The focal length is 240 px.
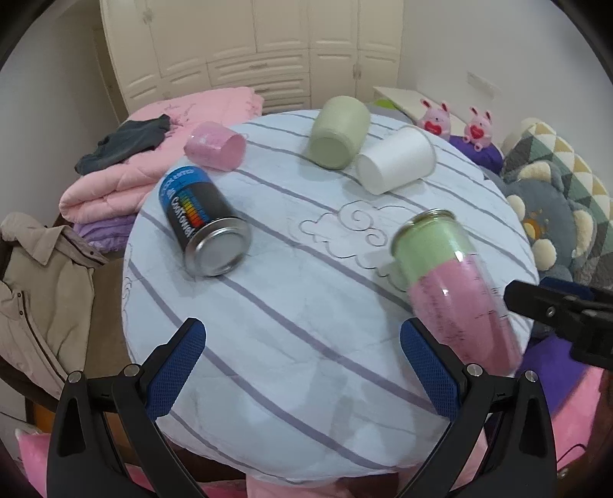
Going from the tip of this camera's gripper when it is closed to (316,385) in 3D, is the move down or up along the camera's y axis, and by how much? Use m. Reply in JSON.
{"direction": "down", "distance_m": 0.060}

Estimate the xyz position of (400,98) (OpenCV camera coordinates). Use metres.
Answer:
(0.643, -0.997, 1.199)

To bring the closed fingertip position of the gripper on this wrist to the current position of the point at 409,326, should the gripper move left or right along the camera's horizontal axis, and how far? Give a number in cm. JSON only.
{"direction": "right", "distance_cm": 5.1}

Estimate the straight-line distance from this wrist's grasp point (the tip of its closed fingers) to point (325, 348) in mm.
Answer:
54

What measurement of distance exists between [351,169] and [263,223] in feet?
0.471

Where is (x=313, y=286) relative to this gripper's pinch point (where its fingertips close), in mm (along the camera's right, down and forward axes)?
(10, -5, 66)

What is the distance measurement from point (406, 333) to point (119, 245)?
3.648 ft

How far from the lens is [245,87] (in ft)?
3.933

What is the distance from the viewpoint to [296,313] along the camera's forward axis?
0.599 feet

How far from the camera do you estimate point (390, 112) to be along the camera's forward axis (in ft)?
3.468

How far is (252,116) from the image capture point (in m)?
0.978

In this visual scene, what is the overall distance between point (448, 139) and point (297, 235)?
2.241 ft

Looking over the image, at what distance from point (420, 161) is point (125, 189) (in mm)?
945

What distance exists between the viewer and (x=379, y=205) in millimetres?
254

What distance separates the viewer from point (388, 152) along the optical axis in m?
0.233

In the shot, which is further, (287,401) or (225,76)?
(225,76)

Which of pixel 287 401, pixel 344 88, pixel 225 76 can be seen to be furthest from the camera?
pixel 344 88

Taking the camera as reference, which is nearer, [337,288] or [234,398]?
[234,398]

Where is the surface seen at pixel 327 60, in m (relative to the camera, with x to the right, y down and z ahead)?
(0.207, -1.512, 1.410)

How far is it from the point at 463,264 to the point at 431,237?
0.032 meters

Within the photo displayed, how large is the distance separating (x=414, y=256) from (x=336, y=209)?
0.378 feet

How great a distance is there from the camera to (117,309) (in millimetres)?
490

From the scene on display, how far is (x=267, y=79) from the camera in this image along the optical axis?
1.491 metres

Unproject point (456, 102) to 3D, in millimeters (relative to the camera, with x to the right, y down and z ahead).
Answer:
(971, -940, 1020)

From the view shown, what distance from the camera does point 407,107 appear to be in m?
1.086

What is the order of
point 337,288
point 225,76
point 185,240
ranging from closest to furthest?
point 185,240
point 337,288
point 225,76

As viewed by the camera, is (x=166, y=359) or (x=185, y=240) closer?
(x=166, y=359)
